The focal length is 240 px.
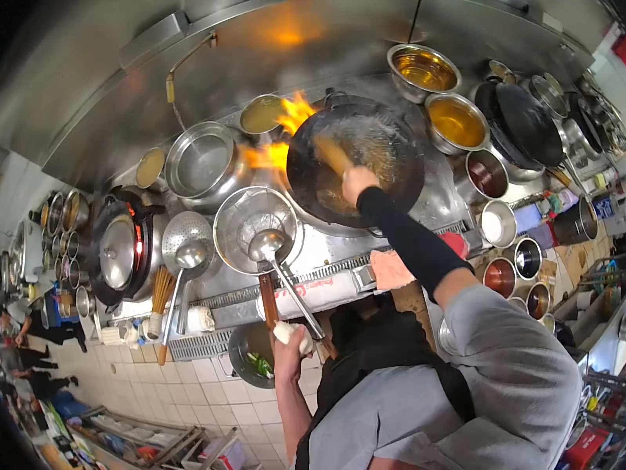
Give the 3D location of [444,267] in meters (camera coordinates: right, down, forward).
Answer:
(0.248, 0.063, 0.407)

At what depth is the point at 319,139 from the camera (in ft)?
2.547

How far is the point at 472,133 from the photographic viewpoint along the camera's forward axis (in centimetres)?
69.9

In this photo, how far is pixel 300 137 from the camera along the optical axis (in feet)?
2.476

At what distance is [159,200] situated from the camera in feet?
2.989

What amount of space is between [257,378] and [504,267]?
42.66 inches

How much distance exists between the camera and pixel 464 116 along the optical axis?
2.293 ft

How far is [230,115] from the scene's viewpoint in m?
0.995

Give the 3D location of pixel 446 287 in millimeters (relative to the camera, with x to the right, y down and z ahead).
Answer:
(225, 89, 355)

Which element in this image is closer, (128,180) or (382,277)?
(382,277)

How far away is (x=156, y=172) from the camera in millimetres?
899

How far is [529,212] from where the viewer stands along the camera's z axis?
2.268ft

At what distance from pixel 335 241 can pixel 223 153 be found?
1.856 ft

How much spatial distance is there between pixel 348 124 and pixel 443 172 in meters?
0.413

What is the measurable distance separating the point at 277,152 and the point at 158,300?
705mm

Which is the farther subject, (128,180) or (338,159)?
(128,180)

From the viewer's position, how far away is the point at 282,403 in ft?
1.424

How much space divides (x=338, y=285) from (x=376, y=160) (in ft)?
1.430

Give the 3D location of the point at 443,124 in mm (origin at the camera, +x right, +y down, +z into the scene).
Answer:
(500, -434, 767)

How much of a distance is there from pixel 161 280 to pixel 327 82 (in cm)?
111.2
